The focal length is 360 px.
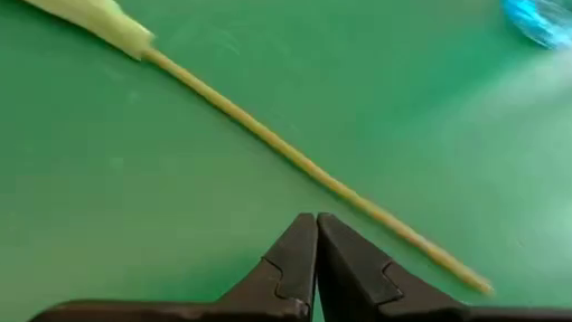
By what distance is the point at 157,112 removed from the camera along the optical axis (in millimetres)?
141

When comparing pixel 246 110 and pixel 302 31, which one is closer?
pixel 246 110

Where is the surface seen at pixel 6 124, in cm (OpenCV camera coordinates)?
(-9.9, -1.3, 12.2)

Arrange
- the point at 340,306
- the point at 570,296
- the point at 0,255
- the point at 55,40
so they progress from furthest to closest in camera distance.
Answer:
the point at 570,296
the point at 55,40
the point at 0,255
the point at 340,306

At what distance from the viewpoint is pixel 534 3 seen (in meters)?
0.235

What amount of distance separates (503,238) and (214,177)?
0.136 metres

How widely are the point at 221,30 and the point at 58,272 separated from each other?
0.382ft

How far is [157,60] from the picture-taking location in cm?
14.7

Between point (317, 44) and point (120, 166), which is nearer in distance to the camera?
point (120, 166)

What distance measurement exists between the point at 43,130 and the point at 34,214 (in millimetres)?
31

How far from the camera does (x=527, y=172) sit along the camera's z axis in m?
0.191

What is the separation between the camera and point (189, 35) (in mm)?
158

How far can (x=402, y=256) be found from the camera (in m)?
0.152

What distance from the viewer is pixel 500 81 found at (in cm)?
21.0

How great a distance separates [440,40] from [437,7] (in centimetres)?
2.5

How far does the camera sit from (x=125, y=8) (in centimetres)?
15.3

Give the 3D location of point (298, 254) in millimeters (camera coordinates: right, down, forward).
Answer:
(2, 19, 75)

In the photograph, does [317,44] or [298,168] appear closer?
[298,168]

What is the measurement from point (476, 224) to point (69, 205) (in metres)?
0.169

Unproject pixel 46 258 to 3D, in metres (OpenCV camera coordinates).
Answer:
(-0.077, 0.032, 0.112)

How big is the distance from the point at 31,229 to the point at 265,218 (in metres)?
0.080

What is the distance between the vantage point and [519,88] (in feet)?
0.699

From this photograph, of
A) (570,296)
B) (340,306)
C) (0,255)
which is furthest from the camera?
(570,296)
